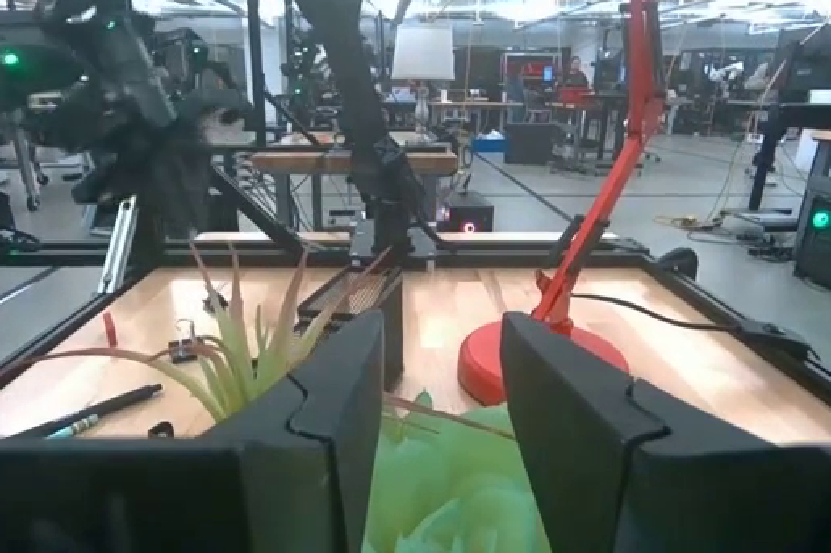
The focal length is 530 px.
If the robot pushed the red desk lamp located at column 481, row 345 sideways toward the dark pen located at column 141, row 394, would it push to the left or right, as seen by the camera?
=> left
To push the red desk lamp located at column 481, row 345 toward the dark pen located at column 141, row 394, which side of the red desk lamp located at column 481, row 345 does my hand go on, left or right, from the camera's view?
=> right
Suppose a robot must pull the teal pen located at column 83, row 424, not push it, so it ends up further off-centre in the image. Which side of the teal pen located at column 83, row 424 should the gripper hold, left or right?
=> left
